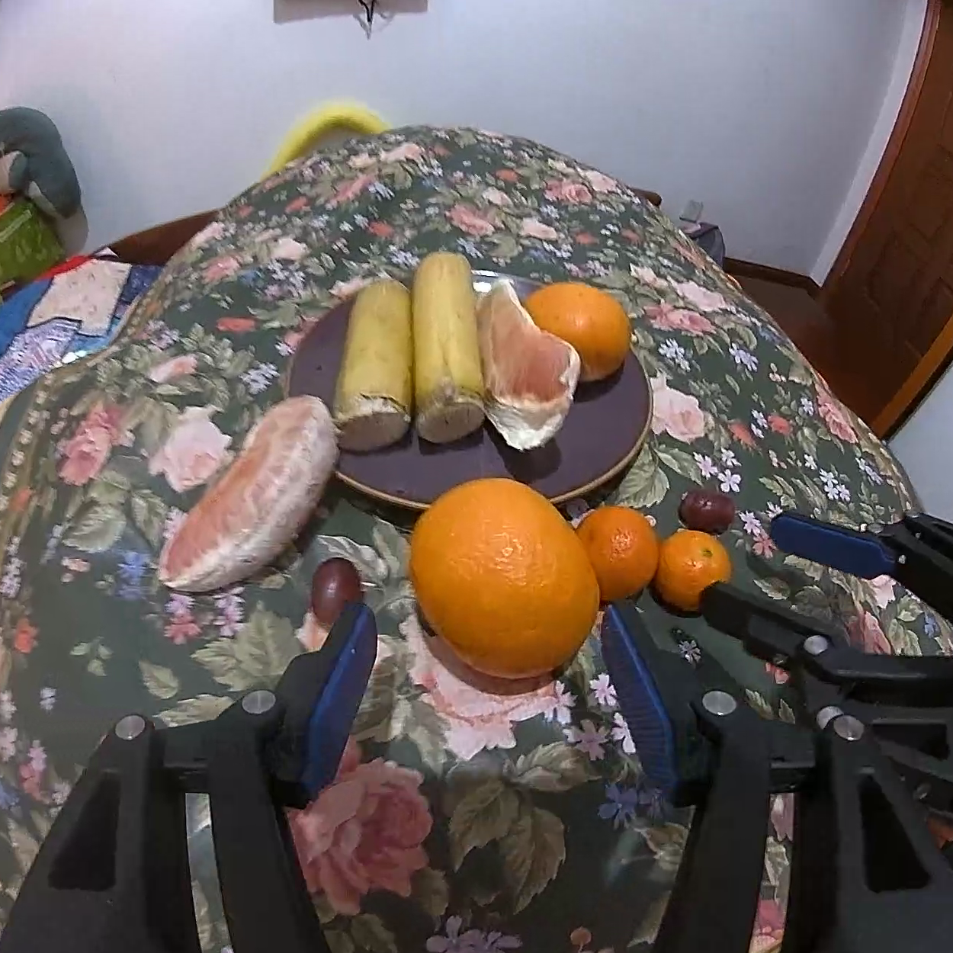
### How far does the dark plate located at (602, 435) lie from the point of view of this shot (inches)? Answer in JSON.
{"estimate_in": 9.0}

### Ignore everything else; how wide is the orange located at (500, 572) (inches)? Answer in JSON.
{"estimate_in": 2.0}

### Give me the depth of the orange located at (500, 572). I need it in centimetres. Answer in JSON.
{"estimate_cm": 12.6}

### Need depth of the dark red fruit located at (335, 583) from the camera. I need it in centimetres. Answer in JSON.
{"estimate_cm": 16.1}

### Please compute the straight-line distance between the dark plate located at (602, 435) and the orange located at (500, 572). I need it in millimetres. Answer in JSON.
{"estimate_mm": 125}

